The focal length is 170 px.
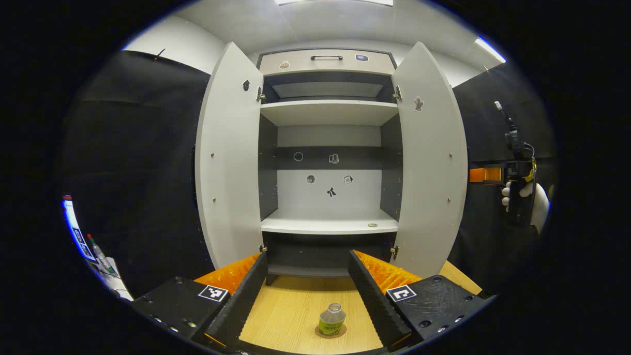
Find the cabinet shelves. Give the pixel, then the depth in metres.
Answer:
(328, 225), 0.572 metres

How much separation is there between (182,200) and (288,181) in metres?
0.68

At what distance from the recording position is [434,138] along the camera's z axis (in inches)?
12.19

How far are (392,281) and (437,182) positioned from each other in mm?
323

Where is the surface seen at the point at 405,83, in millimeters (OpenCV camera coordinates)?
(281, -334, 383)

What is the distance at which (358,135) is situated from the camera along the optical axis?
2.507ft

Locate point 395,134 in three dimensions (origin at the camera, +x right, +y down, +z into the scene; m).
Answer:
(0.303, -0.184, 0.562)

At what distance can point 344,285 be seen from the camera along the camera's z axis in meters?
0.58

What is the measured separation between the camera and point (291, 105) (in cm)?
50.6

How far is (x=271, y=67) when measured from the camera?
0.49 meters

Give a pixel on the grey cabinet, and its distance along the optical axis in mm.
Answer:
[328, 148], 775 mm

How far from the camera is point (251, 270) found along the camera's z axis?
0.11 metres

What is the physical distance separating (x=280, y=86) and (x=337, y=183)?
0.57m

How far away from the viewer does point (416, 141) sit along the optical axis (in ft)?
1.32

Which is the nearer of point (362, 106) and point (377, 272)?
point (377, 272)

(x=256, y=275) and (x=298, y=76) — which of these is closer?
(x=256, y=275)

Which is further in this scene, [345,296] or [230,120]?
[345,296]

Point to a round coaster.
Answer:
(342, 333)

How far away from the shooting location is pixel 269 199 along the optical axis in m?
0.69

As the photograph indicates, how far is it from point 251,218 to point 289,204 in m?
0.35
